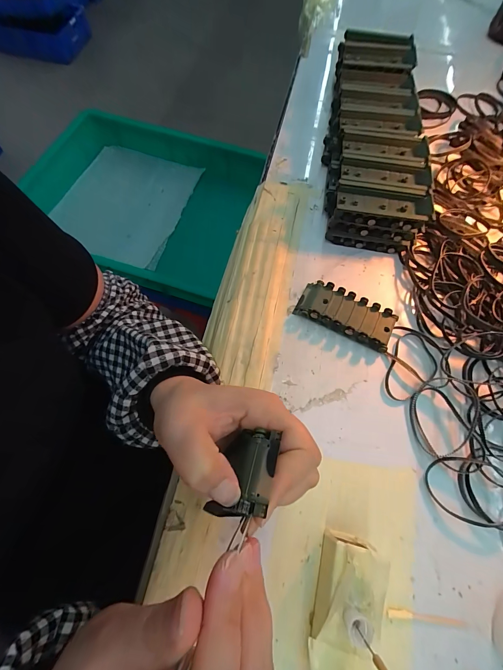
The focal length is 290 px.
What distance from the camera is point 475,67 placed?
1.956 ft

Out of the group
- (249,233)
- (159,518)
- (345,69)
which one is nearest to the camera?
(159,518)

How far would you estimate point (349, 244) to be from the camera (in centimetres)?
34.4

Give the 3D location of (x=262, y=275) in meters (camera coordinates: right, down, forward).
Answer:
(0.012, -0.065, 0.317)

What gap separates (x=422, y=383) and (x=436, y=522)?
115 millimetres

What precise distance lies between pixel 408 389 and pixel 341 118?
1.111 ft

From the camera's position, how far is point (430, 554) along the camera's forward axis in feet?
0.759

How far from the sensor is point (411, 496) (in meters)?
0.245

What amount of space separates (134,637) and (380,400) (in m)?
0.239

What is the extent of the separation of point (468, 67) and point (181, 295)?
0.756 metres

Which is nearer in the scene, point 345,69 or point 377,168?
point 377,168

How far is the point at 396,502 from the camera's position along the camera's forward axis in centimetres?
24.3

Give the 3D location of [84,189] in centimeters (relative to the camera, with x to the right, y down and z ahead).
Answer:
(-36.1, -31.7, 63.1)

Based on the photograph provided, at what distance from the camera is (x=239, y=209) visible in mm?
638

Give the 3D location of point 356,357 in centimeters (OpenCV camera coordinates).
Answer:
(10.5, 2.2, 29.1)

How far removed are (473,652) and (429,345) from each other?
0.231 metres

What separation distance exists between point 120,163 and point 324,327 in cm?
65.9

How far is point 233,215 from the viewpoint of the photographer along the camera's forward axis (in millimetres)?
643

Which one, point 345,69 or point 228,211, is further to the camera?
point 228,211

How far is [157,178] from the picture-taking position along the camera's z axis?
2.193 feet

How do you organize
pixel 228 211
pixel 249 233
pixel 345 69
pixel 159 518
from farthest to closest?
pixel 228 211, pixel 345 69, pixel 249 233, pixel 159 518

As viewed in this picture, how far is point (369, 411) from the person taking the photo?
272 mm

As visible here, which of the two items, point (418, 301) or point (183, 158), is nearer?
point (418, 301)
